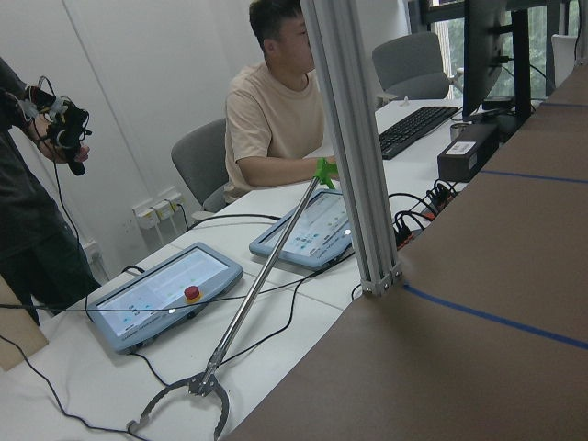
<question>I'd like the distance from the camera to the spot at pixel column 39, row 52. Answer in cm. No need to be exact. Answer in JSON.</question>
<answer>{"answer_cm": 192}</answer>
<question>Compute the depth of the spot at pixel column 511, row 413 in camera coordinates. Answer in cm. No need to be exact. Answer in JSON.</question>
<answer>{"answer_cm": 43}</answer>
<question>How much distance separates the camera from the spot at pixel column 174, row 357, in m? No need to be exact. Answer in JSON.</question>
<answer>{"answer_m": 0.77}</answer>
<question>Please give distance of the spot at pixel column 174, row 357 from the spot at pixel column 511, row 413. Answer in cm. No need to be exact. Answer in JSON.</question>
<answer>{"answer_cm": 56}</answer>
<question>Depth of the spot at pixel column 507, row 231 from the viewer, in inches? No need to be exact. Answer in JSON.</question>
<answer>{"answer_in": 27}</answer>
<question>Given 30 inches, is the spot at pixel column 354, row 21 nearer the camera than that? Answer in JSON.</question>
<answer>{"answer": true}</answer>
